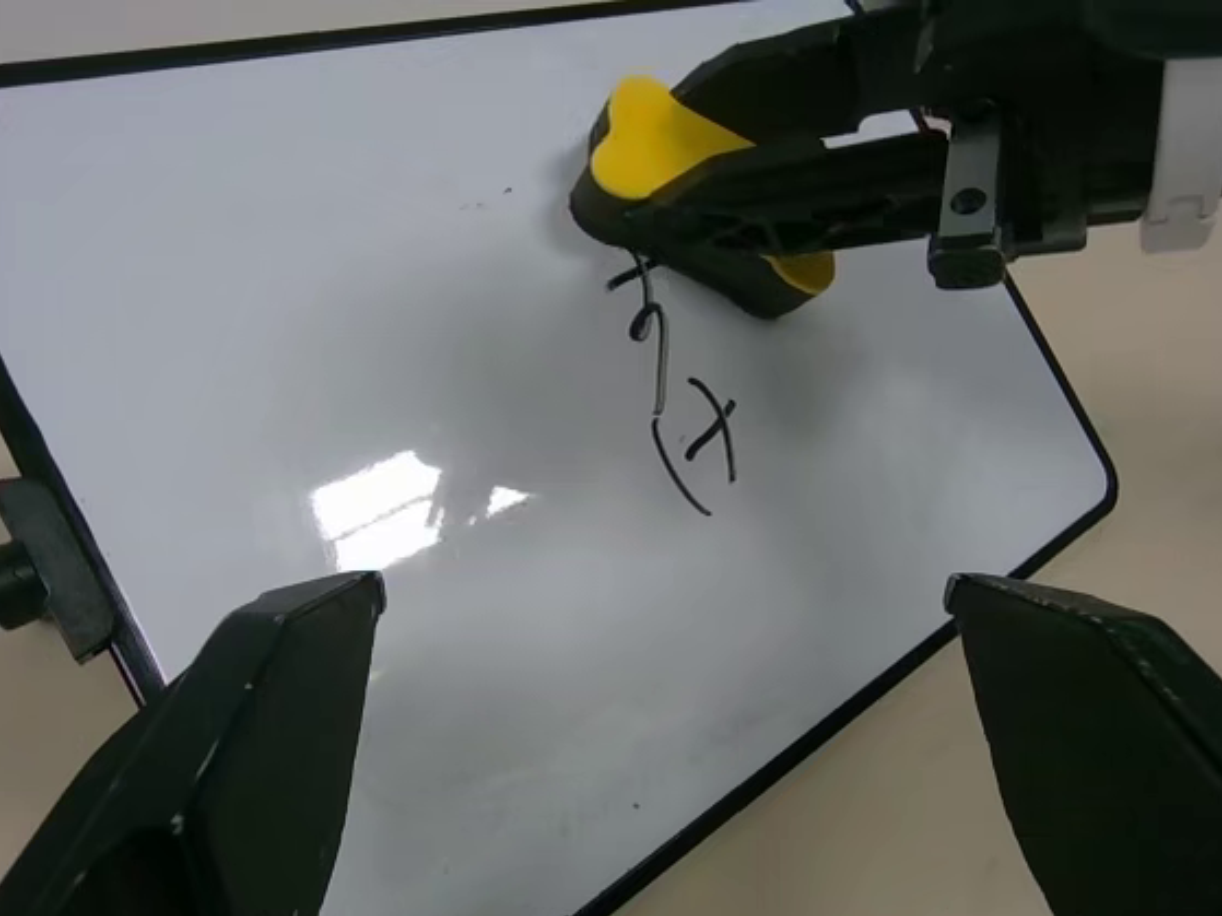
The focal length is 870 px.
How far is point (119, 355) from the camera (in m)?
0.150
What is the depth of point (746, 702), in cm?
18.8
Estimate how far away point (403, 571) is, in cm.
16.2
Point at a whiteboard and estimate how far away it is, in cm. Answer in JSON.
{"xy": [337, 326], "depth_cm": 16.8}
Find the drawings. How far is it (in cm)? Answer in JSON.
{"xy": [718, 420], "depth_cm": 20.3}
